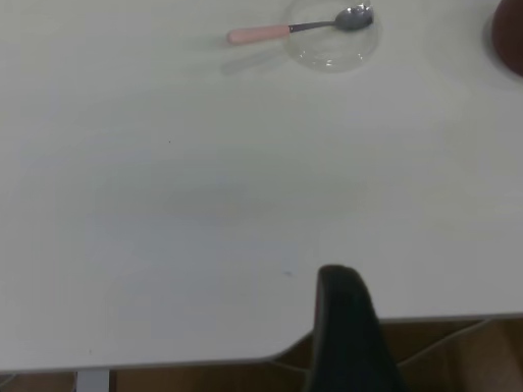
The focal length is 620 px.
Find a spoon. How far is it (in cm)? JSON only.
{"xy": [357, 17], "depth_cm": 56.4}
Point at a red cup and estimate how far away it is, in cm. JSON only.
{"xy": [518, 14], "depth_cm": 50.2}
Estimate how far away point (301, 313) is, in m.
0.461
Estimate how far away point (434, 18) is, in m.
0.571
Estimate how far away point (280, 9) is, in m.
0.580
